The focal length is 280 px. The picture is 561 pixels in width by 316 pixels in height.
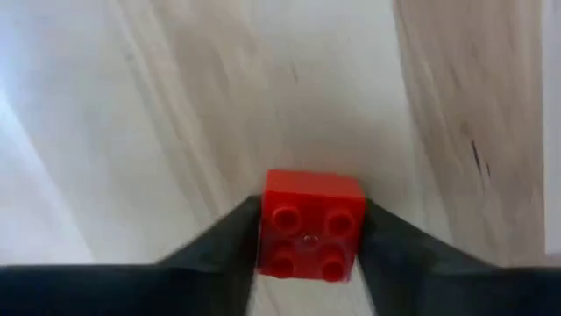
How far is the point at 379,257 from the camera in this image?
0.258ft

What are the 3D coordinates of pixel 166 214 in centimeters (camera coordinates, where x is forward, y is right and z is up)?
(10.0, -4.1, -1.9)

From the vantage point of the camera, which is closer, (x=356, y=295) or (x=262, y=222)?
(x=262, y=222)

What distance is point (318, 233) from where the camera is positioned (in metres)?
0.087

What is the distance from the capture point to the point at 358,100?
0.288 ft

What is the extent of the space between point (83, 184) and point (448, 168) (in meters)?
0.124

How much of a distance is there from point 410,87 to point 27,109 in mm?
121

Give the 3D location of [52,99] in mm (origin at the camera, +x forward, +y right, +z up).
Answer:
(90, -73, 19)

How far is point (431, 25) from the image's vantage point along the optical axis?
3.20 inches

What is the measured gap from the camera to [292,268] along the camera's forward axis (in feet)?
0.289

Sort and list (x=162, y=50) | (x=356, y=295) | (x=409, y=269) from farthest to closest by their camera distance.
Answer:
(x=356, y=295) → (x=162, y=50) → (x=409, y=269)

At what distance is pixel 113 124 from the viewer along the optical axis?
9.1 centimetres

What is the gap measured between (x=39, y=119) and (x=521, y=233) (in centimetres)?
16.9

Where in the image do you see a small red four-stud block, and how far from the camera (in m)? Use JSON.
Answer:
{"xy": [312, 226], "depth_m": 0.086}

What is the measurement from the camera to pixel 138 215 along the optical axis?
10.0cm

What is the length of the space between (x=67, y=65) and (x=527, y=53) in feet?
0.453

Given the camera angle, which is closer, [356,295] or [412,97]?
[412,97]

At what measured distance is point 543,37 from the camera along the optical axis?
0.267ft
